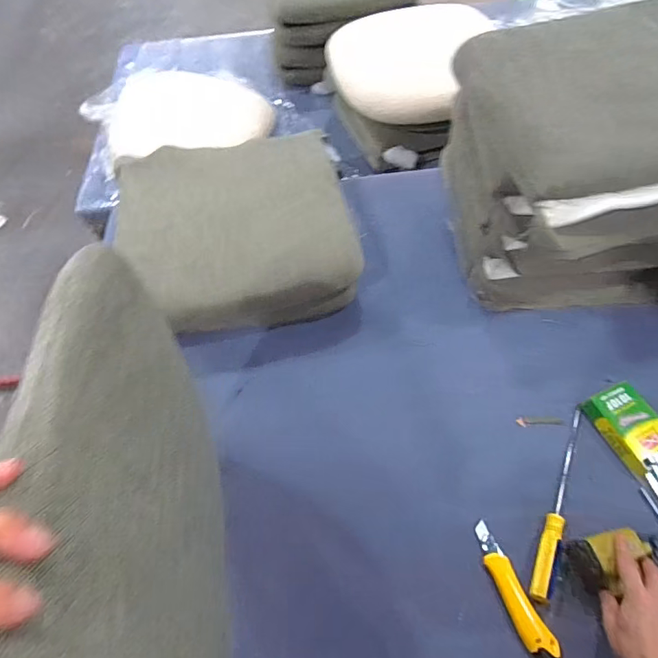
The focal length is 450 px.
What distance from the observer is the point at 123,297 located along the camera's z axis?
1.383ft

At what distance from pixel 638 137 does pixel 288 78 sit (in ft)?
3.713

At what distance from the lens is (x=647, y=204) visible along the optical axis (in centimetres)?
69.9

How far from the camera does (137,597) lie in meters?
0.302

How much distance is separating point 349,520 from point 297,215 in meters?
0.520

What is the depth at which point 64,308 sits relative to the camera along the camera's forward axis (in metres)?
0.362

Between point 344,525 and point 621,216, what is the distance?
67.1 centimetres

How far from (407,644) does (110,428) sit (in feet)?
1.642

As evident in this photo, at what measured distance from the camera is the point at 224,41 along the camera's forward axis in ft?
5.668

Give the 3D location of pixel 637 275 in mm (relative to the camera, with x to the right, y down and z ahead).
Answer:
(602, -104, 883)

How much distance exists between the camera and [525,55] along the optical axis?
770mm

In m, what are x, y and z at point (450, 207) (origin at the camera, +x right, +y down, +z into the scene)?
(0.262, -0.260, 0.972)

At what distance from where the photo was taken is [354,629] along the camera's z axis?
1.993 ft

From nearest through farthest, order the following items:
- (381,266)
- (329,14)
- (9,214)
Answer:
(381,266) < (329,14) < (9,214)

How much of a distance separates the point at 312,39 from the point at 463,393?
46.73 inches

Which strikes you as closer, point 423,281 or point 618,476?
point 618,476

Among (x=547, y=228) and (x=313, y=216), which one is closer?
(x=547, y=228)

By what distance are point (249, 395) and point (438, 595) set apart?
16.20 inches

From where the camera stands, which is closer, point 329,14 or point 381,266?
point 381,266

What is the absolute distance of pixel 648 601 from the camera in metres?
0.519

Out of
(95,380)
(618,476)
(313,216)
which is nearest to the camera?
(95,380)

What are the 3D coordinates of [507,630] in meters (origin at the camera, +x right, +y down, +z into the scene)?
(0.232, 0.391, 0.588)

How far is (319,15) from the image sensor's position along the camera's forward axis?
4.324 feet
